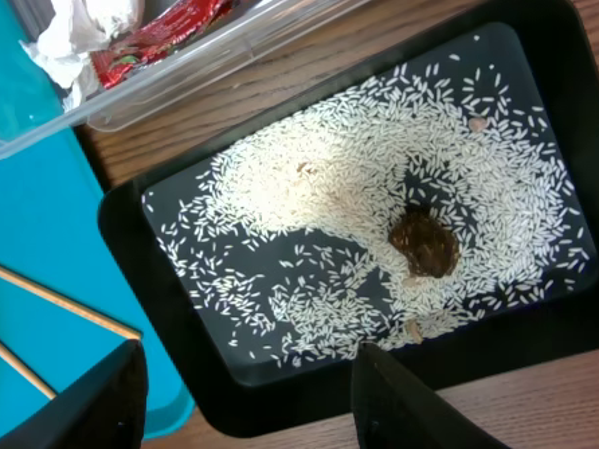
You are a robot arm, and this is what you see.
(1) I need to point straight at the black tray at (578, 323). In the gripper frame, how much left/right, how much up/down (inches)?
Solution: The gripper should go 7.6 inches to the right and 3.8 inches down.
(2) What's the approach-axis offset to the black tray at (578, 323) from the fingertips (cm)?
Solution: About 13.1 centimetres along the axis.
